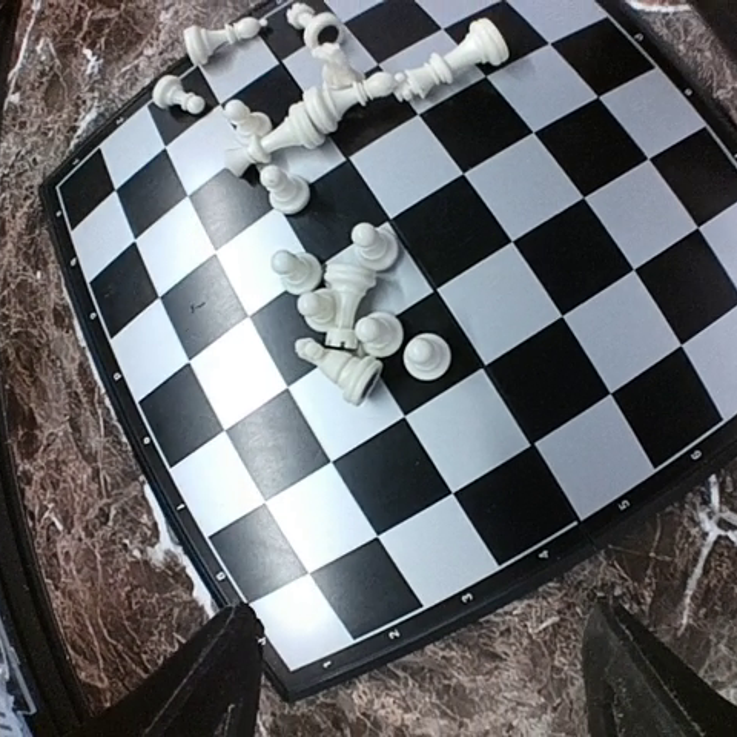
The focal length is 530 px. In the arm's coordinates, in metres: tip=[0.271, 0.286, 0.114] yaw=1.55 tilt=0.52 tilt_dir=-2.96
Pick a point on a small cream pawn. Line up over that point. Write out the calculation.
Small cream pawn: pixel (378, 249)
Where the gripper would land: (451, 532)
Gap right in the picture ≈ -0.022 m
Gap up in the picture ≈ 0.098 m
Picture right, in the arm's axes = (cos(yaw), sin(yaw)) = (cos(1.55), sin(1.55)) = (0.021, 1.000)
Picture up, in the arm's axes = (-sin(yaw), cos(yaw)) = (-1.000, 0.021)
Move = gap right * picture right + gap up * picture up = -0.022 * (0.021, 1.000) + 0.098 * (-1.000, 0.021) = (-0.098, -0.020) m
Goal = tip + move = (0.271, 0.286) + (-0.098, -0.020) = (0.173, 0.266) m
Length of the move = sqrt((-0.098)^2 + (-0.020)^2) = 0.100 m
Lined up already (within 0.02 m)? 0.100 >= 0.02, so no
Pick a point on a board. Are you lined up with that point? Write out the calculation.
Board: pixel (634, 306)
Where the gripper would land: (451, 532)
Gap right in the picture ≈ 0.066 m
Gap up in the picture ≈ 0.078 m
Picture right, in the arm's axes = (cos(yaw), sin(yaw)) = (cos(1.55), sin(1.55)) = (0.021, 1.000)
Picture up, in the arm's axes = (-sin(yaw), cos(yaw)) = (-1.000, 0.021)
Move = gap right * picture right + gap up * picture up = 0.066 * (0.021, 1.000) + 0.078 * (-1.000, 0.021) = (-0.077, 0.068) m
Goal = tip + move = (0.271, 0.286) + (-0.077, 0.068) = (0.194, 0.354) m
Length of the move = sqrt((-0.077)^2 + 0.068^2) = 0.103 m
Lined up (within 0.02 m)? 0.103 >= 0.02, so no
